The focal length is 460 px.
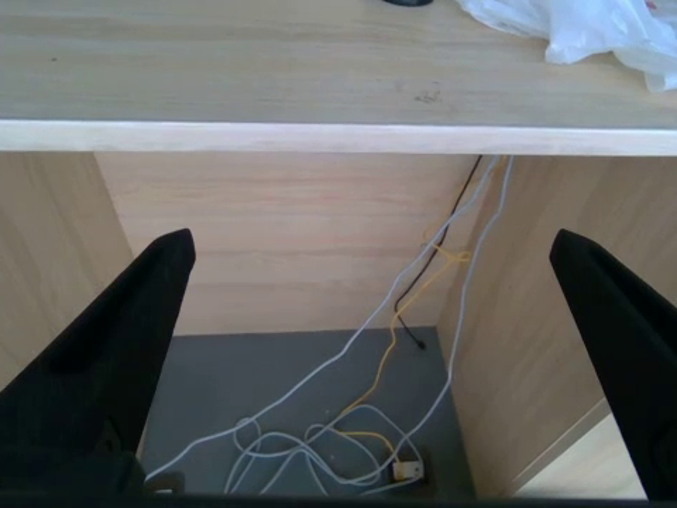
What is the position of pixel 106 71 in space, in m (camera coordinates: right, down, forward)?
(-0.138, -0.108, 0.276)

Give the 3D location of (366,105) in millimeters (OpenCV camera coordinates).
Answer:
(16, -87, 276)

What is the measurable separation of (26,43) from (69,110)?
7.0 centimetres

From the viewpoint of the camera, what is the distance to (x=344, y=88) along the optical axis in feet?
0.93

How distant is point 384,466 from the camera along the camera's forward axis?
103.5 cm

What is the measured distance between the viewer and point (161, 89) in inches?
10.67

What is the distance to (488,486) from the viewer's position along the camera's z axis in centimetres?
95.5

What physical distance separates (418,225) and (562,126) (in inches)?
27.76

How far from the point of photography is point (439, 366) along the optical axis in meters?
1.19

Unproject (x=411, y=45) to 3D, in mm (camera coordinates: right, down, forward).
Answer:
(49, -142, 320)

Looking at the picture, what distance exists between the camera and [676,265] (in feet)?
1.63

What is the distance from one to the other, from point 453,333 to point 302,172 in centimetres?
56.2

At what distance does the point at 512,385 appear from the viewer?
2.788ft

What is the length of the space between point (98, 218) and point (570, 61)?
2.492 feet

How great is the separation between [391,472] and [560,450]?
0.44 m

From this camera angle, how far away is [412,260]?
1.07m

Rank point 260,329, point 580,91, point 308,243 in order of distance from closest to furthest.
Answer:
point 580,91
point 308,243
point 260,329

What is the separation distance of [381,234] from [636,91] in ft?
2.30

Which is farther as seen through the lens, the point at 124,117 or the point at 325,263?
the point at 325,263

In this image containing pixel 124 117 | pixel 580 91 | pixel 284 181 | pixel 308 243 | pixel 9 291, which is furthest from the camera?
pixel 308 243

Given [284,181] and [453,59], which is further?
[284,181]

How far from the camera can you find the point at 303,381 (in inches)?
44.84

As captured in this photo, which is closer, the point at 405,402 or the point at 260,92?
the point at 260,92
